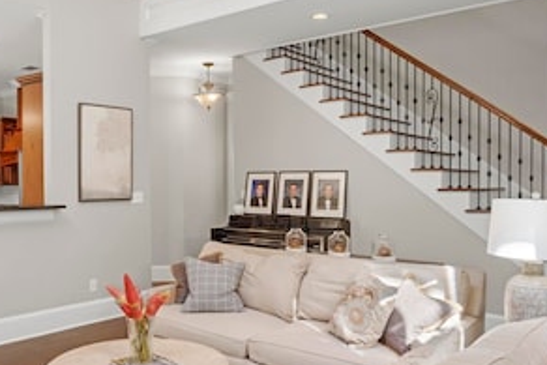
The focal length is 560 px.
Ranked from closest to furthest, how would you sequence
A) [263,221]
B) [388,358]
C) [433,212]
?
[388,358], [433,212], [263,221]

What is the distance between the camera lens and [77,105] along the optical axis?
5.02 metres

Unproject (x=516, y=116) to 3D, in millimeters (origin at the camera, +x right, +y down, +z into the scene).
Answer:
(2603, -708, 6444)

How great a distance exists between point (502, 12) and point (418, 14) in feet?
6.14

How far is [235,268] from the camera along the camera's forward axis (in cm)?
395

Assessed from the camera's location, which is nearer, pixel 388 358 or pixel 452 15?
pixel 388 358

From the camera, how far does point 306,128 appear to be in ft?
22.7

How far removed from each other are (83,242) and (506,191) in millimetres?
4415

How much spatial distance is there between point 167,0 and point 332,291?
3.42 metres

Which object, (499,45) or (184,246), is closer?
(499,45)

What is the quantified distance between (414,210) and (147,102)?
3.03 meters

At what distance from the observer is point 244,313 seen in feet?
12.4

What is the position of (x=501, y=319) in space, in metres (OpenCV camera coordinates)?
(2.01, 1.23, 5.26)

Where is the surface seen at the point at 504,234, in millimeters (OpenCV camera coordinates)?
(1142, 266, 2946)

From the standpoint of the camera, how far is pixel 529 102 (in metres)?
6.38

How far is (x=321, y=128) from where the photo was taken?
22.3 feet

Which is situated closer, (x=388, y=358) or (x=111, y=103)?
(x=388, y=358)

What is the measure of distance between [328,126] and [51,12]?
3348 mm

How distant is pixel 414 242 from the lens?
605cm

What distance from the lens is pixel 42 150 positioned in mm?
5296

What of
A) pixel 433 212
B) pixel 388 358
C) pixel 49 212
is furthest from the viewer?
pixel 433 212

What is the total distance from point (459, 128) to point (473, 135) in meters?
0.22

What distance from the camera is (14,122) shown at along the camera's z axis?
8.84 meters
